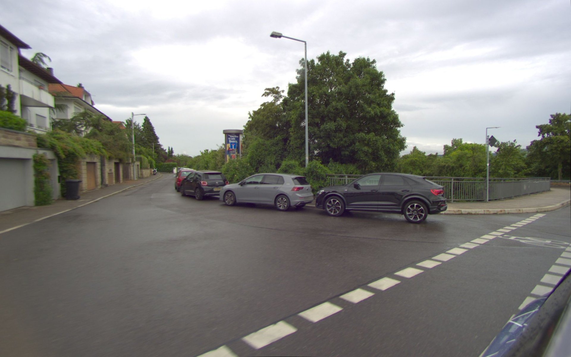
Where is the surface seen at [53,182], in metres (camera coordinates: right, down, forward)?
(-12.20, 0.36, 15.82)

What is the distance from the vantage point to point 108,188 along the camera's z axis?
23.4 meters

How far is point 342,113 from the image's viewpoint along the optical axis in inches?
641

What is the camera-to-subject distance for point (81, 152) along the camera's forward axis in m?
16.8

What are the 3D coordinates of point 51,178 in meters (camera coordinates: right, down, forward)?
(-11.03, 0.13, 14.11)

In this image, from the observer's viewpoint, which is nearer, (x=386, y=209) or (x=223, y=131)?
(x=386, y=209)

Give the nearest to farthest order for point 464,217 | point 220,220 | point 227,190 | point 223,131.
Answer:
point 220,220, point 464,217, point 227,190, point 223,131

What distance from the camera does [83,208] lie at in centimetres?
1254

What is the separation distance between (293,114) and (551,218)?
1223cm

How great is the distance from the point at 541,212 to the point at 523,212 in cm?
67

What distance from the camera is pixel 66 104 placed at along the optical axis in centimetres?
3888

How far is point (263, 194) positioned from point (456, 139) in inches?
2756

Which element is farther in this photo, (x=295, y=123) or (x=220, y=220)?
(x=295, y=123)

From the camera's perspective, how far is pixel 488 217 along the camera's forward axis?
34.0ft

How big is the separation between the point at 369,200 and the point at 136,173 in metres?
41.9

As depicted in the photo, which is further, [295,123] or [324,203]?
[295,123]

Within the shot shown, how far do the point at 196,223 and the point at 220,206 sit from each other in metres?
3.95

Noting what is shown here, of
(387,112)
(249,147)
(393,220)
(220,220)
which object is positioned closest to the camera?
(220,220)

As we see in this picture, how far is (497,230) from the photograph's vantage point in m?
8.04

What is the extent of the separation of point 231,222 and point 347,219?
377 centimetres

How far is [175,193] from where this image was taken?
18034mm

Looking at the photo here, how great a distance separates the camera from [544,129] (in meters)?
45.9

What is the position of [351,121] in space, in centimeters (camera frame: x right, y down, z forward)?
(390, -287, 1657)
